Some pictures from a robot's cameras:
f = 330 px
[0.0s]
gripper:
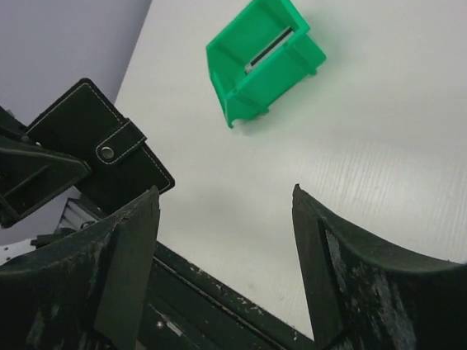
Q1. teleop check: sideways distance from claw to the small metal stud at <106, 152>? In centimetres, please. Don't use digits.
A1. Ten centimetres to the left.

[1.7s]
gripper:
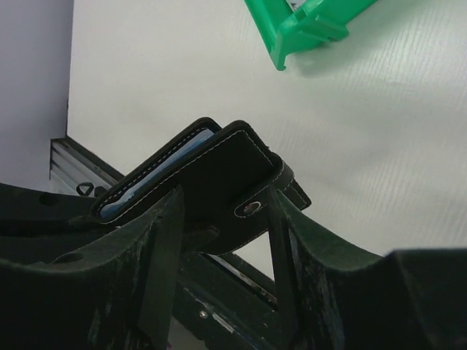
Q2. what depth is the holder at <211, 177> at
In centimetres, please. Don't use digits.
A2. Fifteen centimetres.

